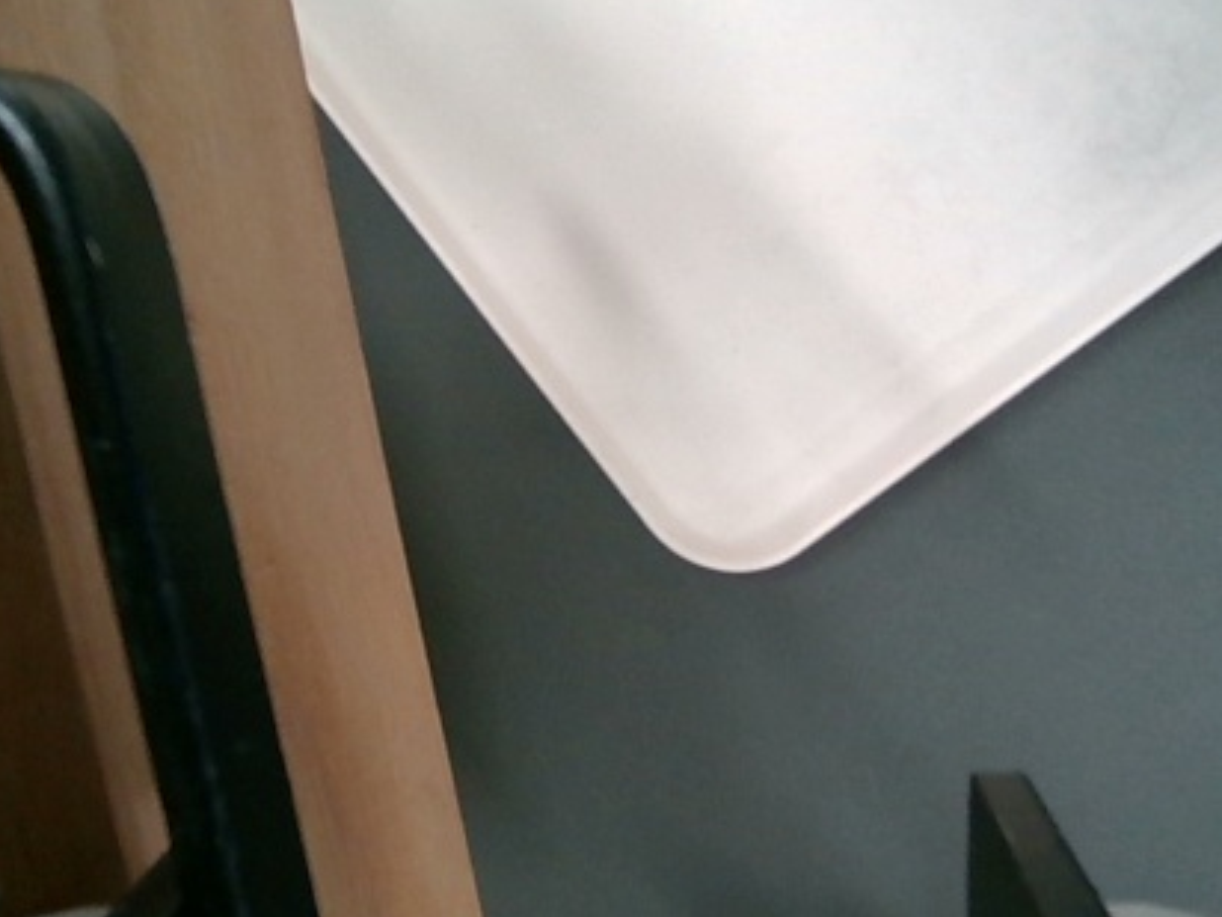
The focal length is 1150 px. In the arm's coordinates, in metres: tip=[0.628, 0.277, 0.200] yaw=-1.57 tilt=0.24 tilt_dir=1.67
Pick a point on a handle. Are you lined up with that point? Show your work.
Handle: at (131, 488)
Going straight down, the gripper lands at: (824, 468)
Offset right in the image ~ -0.031 m
Offset up in the image ~ 0.053 m
Image right, in the arm's axes = (cos(yaw), sin(yaw)) = (cos(-1.57), sin(-1.57)) = (0.001, -1.000)
Image up, in the arm's axes = (-sin(yaw), cos(yaw)) = (1.000, 0.001)
Move = offset right * image right + offset up * image up = -0.031 * (0.001, -1.000) + 0.053 * (1.000, 0.001) = (0.053, 0.031) m
New position = tip + move = (0.628, 0.277) + (0.053, 0.031) = (0.681, 0.308) m
Distance to move = sqrt(0.053**2 + 0.031**2) = 0.061 m
Lined up (within 0.02 m)? 0.061 >= 0.02, so no
